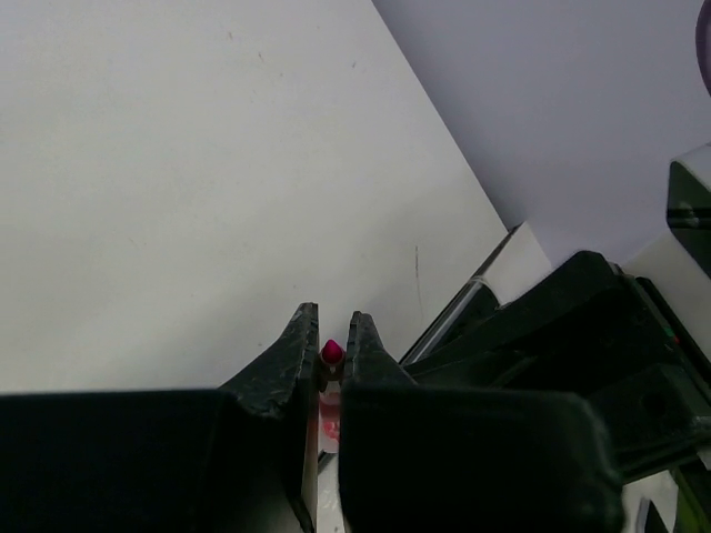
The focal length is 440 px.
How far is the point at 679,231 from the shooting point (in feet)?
0.519

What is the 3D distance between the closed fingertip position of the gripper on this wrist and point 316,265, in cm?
30.9

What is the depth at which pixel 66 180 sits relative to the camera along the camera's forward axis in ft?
1.089

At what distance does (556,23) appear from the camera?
571 mm

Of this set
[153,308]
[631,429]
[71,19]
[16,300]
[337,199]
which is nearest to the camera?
[631,429]

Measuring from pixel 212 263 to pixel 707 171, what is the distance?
0.347m

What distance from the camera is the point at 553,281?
17.4 centimetres

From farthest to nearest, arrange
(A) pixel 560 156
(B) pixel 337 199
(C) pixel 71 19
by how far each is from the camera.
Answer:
(A) pixel 560 156
(B) pixel 337 199
(C) pixel 71 19

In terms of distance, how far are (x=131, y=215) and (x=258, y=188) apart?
12.6 centimetres

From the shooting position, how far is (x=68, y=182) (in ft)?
1.091

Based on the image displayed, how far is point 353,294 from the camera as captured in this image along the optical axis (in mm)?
476

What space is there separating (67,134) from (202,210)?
0.117 metres

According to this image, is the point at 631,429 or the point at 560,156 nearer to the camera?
the point at 631,429

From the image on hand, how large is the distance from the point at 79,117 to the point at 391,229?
1.112ft

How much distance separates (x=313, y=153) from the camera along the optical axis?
1.633ft

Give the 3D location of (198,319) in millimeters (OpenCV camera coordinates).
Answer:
(-132, 41, 365)

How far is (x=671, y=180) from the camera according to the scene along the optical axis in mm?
146

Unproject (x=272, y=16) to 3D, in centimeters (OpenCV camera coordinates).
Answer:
(-10.0, -30.6, 52.0)

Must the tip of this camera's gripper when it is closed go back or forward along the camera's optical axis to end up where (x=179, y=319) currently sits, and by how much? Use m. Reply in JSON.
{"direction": "forward", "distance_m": 0.206}

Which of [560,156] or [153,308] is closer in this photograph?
[153,308]

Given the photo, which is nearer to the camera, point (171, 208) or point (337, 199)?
point (171, 208)

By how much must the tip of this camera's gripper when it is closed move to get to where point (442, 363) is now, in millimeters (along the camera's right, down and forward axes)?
(43, 23, 36)

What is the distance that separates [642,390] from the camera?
0.138 meters

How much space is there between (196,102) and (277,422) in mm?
439

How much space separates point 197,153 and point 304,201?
118 mm

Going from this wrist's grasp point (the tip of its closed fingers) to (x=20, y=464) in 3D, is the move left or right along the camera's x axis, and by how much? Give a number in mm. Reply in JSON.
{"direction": "left", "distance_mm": 18}

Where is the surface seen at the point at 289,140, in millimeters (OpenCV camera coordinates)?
(-73, -144, 481)
